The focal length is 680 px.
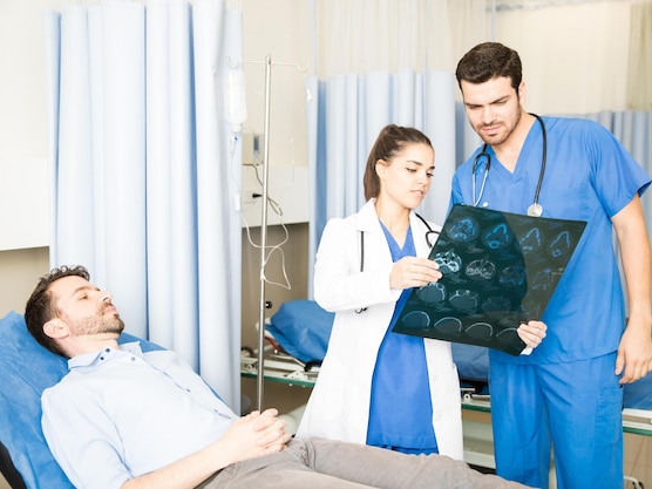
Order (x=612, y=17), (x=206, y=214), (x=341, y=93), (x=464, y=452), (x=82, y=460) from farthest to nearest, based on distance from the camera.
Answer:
(x=612, y=17) > (x=341, y=93) > (x=464, y=452) > (x=206, y=214) > (x=82, y=460)

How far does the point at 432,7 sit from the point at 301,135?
974 millimetres

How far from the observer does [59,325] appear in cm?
173

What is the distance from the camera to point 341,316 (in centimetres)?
191

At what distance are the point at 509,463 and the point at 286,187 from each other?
5.71 feet

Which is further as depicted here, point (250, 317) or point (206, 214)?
point (250, 317)

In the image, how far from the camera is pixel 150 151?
2.06 meters

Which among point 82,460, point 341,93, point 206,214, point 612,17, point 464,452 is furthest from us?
point 612,17

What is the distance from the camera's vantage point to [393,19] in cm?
296

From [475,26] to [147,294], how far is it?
1949 mm

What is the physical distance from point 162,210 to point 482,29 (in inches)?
72.6

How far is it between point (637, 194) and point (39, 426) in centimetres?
155

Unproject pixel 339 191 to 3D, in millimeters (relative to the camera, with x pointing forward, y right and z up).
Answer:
(3117, 62, 240)

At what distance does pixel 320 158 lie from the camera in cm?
326

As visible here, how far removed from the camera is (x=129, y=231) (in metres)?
2.10

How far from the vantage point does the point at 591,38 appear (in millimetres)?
4860

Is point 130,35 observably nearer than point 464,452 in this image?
Yes

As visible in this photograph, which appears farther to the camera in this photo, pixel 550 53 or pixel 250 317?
pixel 550 53

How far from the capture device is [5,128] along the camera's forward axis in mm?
2253

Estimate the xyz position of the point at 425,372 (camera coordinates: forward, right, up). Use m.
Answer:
(1.82, 0.26, -0.34)

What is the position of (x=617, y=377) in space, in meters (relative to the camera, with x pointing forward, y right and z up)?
(1.73, 0.74, -0.34)

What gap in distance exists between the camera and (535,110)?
4.97m

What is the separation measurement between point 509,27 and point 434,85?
6.82 ft
